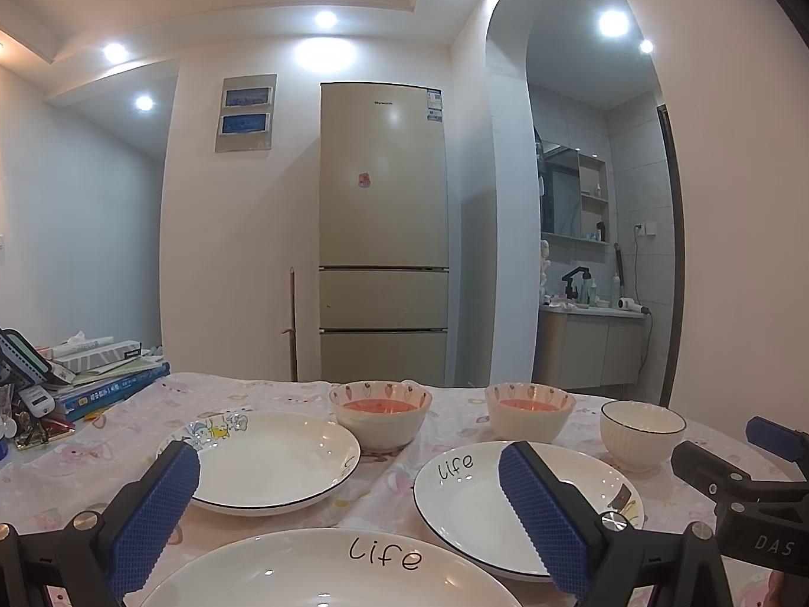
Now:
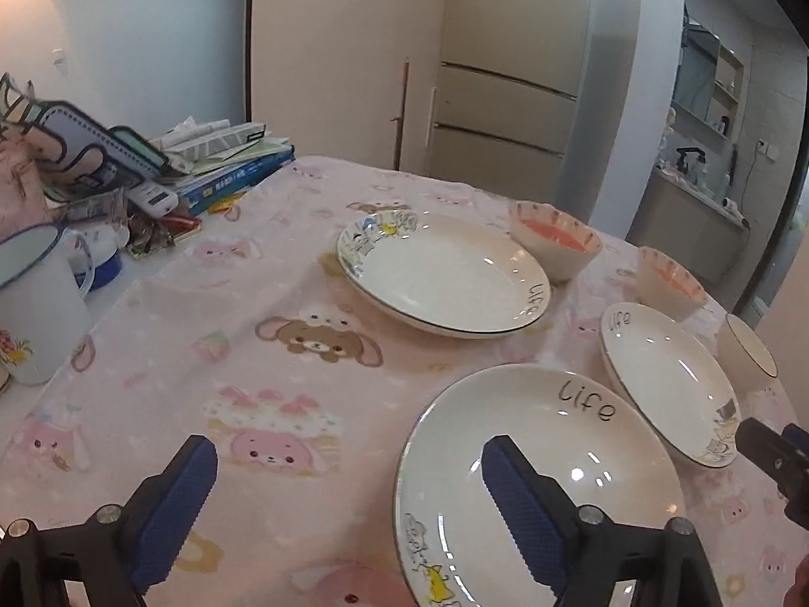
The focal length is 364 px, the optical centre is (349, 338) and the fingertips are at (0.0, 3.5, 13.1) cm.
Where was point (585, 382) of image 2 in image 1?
[378, 536]
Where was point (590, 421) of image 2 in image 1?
[394, 574]
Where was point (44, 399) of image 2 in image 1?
out of view
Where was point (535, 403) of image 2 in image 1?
[319, 566]
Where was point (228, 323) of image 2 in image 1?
[64, 504]
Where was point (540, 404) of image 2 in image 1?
[325, 566]
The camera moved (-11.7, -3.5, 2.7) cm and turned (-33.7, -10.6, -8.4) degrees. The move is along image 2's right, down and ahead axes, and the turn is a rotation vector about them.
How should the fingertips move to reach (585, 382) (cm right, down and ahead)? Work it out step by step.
Same point in image 1: (378, 536)
Lens distortion: too large to triangulate
Depth ≈ 22.0 cm
Right of the camera ≈ 17.0 cm
Down from the camera ≈ 3.2 cm
Offset = (right, down, depth) - fingertips = (17.0, 3.2, 22.0) - (0.0, 3.5, 13.1) = (17.0, -0.3, 8.9) cm
If I closed now, would that point be between the fingertips? no
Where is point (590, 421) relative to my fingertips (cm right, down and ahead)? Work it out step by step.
Same point in image 1: (394, 574)
Lens distortion: too large to triangulate
Depth ≈ 21.5 cm
Right of the camera ≈ 17.4 cm
Down from the camera ≈ 6.0 cm
Offset = (right, down, depth) - fingertips = (17.4, 6.0, 21.5) - (0.0, 3.5, 13.1) = (17.4, 2.5, 8.4) cm
If I closed now, would that point be between the fingertips? no
